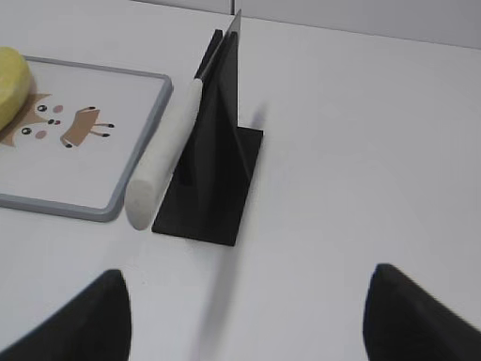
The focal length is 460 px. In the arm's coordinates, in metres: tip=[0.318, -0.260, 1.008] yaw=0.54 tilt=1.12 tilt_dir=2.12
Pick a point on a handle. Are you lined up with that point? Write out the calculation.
Handle: at (167, 159)
Where the gripper would land, going straight down: below the image
Offset right in the image ≈ -0.050 m
Offset up in the image ≈ 0.149 m
Image right, in the arm's axes = (cos(yaw), sin(yaw)) = (cos(0.54), sin(0.54)) = (0.858, 0.514)
Image up, in the arm's axes = (-sin(yaw), cos(yaw)) = (-0.514, 0.858)
Move = offset right × image right + offset up × image up = -0.050 × (0.858, 0.514) + 0.149 × (-0.514, 0.858) = (-0.119, 0.102) m
Goal = tip + move = (0.318, -0.260) + (-0.119, 0.102) = (0.199, -0.158) m
Length of the move = √((-0.119)² + 0.102²) = 0.157 m
Lined up (within 0.02 m)? 0.157 ≥ 0.02, so no
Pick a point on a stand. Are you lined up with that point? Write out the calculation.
Stand: at (212, 178)
Where the gripper would land, going straight down: below the image
Offset right in the image ≈ -0.035 m
Offset up in the image ≈ 0.234 m
Image right, in the arm's axes = (cos(yaw), sin(yaw)) = (cos(0.54), sin(0.54)) = (0.858, 0.514)
Image up, in the arm's axes = (-sin(yaw), cos(yaw)) = (-0.514, 0.858)
Move = offset right × image right + offset up × image up = -0.035 × (0.858, 0.514) + 0.234 × (-0.514, 0.858) = (-0.150, 0.183) m
Goal = tip + move = (0.318, -0.260) + (-0.150, 0.183) = (0.168, -0.077) m
Length of the move = √((-0.150)² + 0.183²) = 0.237 m
Lined up (within 0.02 m)? 0.237 ≥ 0.02, so no
